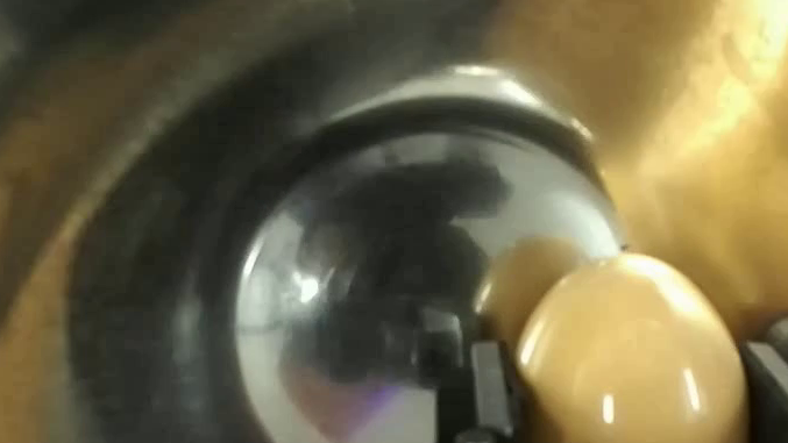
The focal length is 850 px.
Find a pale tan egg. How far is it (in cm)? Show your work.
Location: (627, 356)
Edges: (530, 393), (739, 361)
Apparent size = sqrt((739 - 530)^2 + (393 - 361)^2) = 211 px
Actual size: about 3.7 cm
Depth = focal length * actual size / apparent size = 850 * 3.7 / 211 = 14.9 cm
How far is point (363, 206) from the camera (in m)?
0.158
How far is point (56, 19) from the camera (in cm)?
11.0
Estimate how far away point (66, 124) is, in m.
0.123
